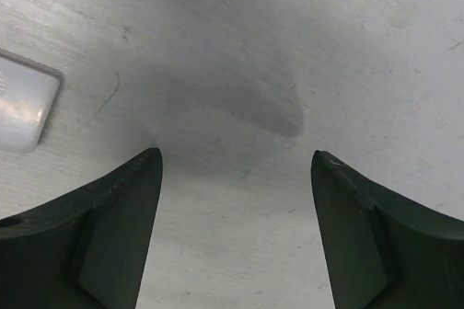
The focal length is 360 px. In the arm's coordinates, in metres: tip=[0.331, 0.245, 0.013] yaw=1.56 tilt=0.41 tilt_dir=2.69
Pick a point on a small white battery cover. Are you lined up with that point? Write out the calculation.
Small white battery cover: pixel (1, 98)
Where the gripper would land: (232, 147)
Error right in the picture ≈ -0.082 m
Error up in the picture ≈ 0.031 m
Picture right, in the arm's axes = (cos(yaw), sin(yaw)) = (cos(1.56), sin(1.56)) = (0.011, 1.000)
Picture up, in the arm's axes = (-sin(yaw), cos(yaw)) = (-1.000, 0.011)
Move = error right · picture right + error up · picture up = -0.082 · (0.011, 1.000) + 0.031 · (-1.000, 0.011) = (-0.032, -0.082) m
Target = tip + move = (0.331, 0.245) + (-0.032, -0.082) = (0.299, 0.163) m
Distance to move = √((-0.032)² + (-0.082)²) = 0.088 m
Lined up (within 0.02 m)? 0.088 ≥ 0.02, so no
